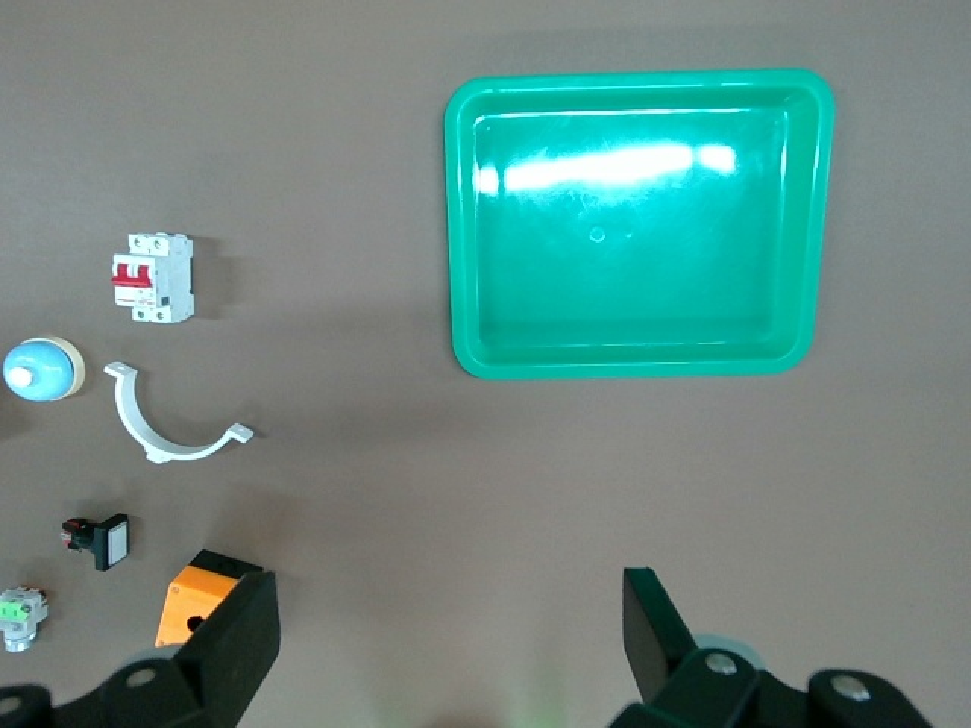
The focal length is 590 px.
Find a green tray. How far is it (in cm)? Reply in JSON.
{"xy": [634, 213], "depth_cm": 54.1}
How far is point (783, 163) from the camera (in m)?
0.526
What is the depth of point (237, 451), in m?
0.602
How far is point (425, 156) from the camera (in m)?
0.534
